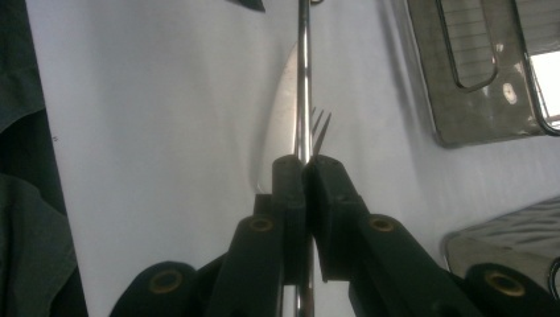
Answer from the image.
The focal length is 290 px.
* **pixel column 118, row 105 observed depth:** 18.6 cm.
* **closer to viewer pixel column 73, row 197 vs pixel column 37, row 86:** Pixel column 73, row 197.
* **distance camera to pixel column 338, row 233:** 6.9 cm.
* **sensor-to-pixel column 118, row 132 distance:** 18.5 cm.
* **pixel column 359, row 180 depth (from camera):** 20.2 cm.
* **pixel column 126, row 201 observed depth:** 18.3 cm.
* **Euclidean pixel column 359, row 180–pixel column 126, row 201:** 15.6 cm.
